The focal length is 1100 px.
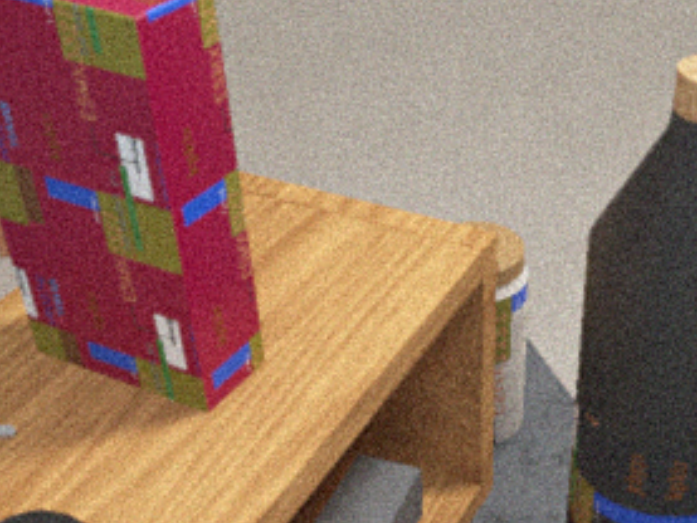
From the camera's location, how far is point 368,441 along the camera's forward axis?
26.33 inches

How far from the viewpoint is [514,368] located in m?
0.663

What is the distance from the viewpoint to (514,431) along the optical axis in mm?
692

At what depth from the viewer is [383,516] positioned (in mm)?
578

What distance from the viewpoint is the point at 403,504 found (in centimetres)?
58.8

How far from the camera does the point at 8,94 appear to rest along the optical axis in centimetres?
42.4
